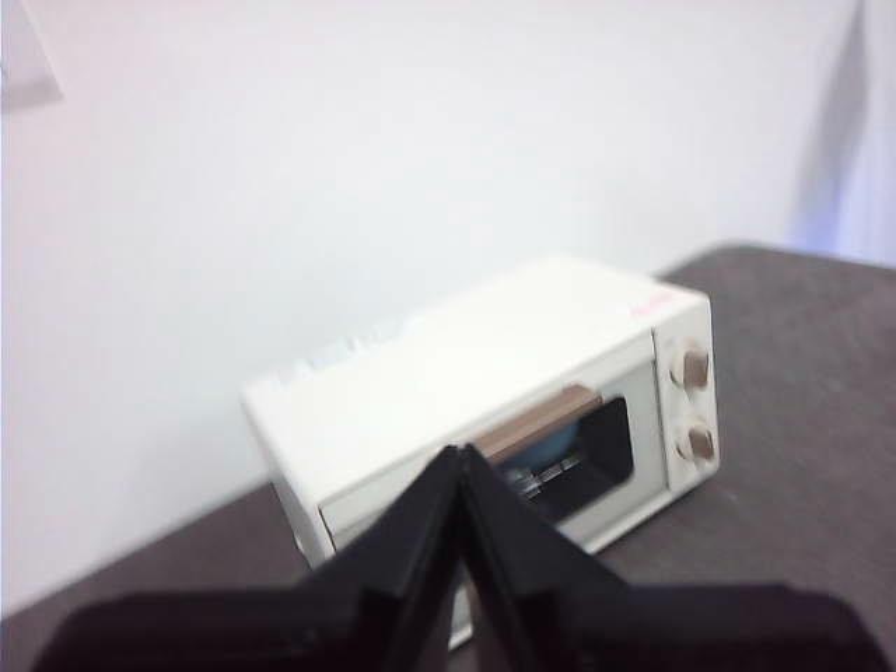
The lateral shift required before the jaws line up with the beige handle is 3 centimetres right.
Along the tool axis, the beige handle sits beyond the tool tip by 27 centimetres.
